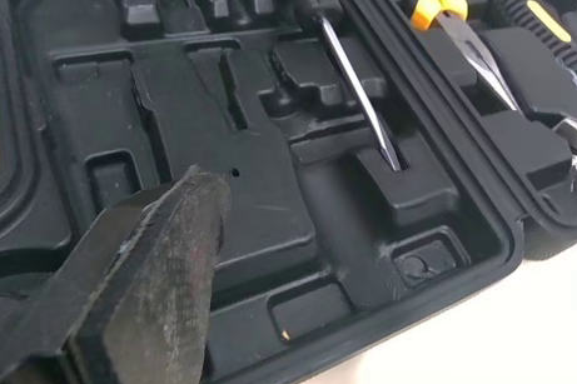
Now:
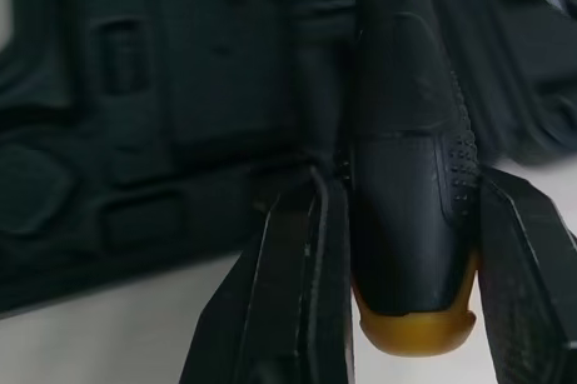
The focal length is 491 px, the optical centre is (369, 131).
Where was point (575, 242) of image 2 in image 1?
on the gripper
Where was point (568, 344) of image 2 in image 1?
on the gripper
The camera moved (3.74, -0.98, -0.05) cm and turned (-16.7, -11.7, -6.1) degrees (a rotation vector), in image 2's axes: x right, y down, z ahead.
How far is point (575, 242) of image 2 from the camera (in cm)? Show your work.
Same point in image 1: it moves with the camera, so can't triangulate
Depth ≈ 6.8 cm
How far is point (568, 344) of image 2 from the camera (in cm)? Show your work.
Same point in image 1: it moves with the camera, so can't triangulate
Depth ≈ 5.6 cm
